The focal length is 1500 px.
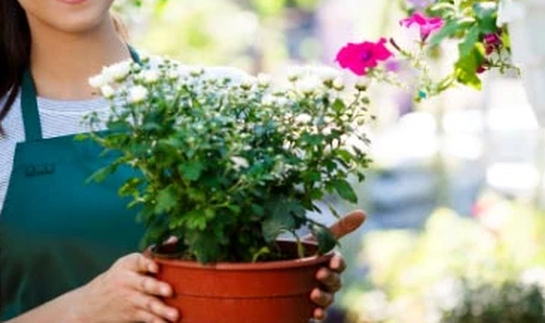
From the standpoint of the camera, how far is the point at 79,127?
2.26 m

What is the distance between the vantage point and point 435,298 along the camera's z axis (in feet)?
15.0

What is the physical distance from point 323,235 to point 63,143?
0.54 meters

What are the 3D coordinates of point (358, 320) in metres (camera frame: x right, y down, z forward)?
(0.38, 0.72, 6.75)

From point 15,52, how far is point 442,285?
265 centimetres

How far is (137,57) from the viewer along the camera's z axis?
2.38 m

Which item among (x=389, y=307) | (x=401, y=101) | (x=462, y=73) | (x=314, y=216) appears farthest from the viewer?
(x=401, y=101)

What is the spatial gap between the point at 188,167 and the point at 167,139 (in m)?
0.05

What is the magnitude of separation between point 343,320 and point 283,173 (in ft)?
21.2

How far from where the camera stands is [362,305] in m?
6.26

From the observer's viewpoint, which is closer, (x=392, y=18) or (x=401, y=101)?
(x=392, y=18)

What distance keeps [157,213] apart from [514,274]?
330 cm

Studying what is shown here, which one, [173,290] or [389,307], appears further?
[389,307]

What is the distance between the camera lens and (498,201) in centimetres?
682

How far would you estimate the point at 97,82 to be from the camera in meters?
1.76

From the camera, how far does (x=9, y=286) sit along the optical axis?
2.22 m

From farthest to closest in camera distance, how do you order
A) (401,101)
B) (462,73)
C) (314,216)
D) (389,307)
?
1. (401,101)
2. (389,307)
3. (314,216)
4. (462,73)

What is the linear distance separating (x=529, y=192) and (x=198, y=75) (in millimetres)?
7387

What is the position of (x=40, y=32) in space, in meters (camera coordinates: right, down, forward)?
(-0.36, -0.20, 2.29)

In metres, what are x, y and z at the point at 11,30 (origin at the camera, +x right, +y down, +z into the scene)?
(-0.41, -0.21, 2.33)

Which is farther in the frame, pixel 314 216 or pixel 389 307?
pixel 389 307

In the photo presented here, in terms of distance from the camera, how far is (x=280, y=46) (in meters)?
12.2

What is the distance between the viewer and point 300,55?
20.3m
